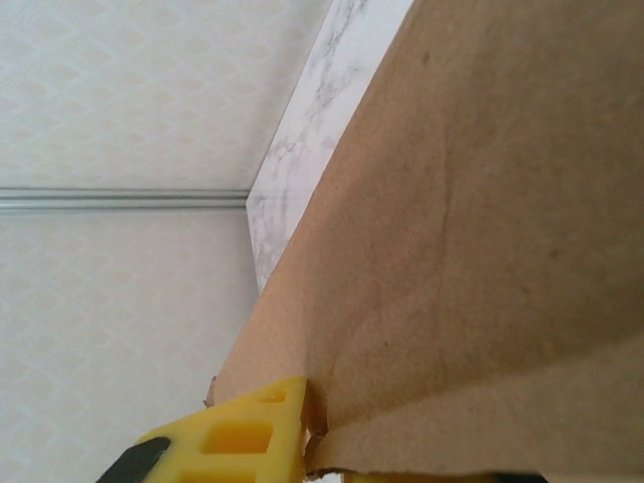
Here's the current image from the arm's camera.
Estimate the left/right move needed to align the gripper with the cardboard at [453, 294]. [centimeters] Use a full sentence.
The lateral move that lines the hand up with the cardboard at [453, 294] is 1.9cm to the right.
